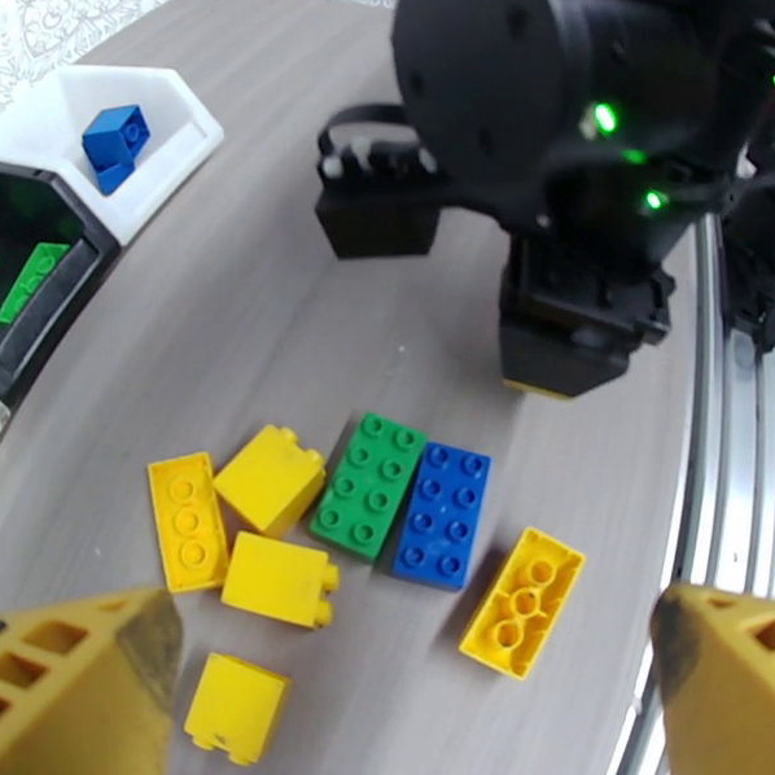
Query: Would moving the green brick at x=371, y=481 rightward in the camera view bring it horizontally closer to the small yellow studded plastic brick at x=237, y=705?
A) no
B) yes
Result: A
Query: If you removed whichever of the green brick at x=371, y=481 or the small yellow studded plastic brick at x=237, y=705 is further left in the image, which would remain?
A) the green brick
B) the small yellow studded plastic brick
Result: A
